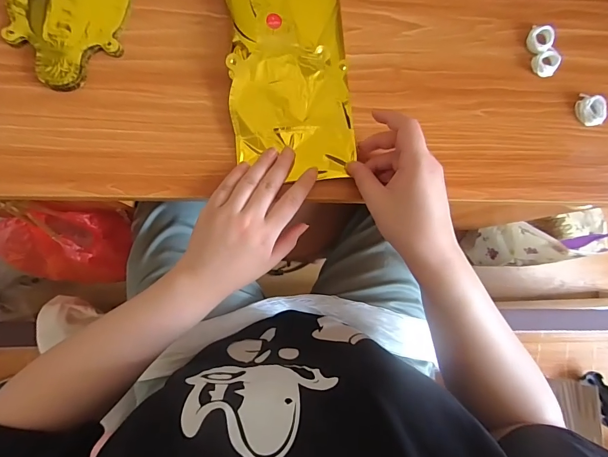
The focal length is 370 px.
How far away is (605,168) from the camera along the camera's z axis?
418 millimetres

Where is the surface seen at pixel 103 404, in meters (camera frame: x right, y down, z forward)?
(-0.197, 0.173, 0.360)

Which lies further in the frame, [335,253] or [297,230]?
[335,253]

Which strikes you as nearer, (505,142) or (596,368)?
(505,142)

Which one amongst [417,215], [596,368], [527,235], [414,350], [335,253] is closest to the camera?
[417,215]

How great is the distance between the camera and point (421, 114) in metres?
0.40

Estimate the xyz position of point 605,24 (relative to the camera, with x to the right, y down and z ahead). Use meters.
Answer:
(0.357, -0.241, 0.434)

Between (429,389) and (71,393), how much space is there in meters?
0.32

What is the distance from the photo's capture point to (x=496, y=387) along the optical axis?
33.9cm

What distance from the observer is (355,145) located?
378 mm

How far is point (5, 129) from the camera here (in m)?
0.35

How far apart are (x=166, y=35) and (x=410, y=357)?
1.706 feet

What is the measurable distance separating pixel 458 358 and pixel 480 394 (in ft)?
0.13

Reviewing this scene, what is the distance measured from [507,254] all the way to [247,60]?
963mm

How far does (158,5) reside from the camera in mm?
386

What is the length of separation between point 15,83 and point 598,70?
0.64 m

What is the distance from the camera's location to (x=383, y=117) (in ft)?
1.14

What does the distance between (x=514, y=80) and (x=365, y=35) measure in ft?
0.58

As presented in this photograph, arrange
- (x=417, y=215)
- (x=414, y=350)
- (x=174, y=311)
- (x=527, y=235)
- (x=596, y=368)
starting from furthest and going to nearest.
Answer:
(x=527, y=235)
(x=596, y=368)
(x=414, y=350)
(x=174, y=311)
(x=417, y=215)

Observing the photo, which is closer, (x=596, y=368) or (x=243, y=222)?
(x=243, y=222)

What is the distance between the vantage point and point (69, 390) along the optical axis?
33.8 cm

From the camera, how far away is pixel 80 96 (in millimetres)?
363

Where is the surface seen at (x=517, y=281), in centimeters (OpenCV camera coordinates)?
(73.0, 18.0, 125.3)
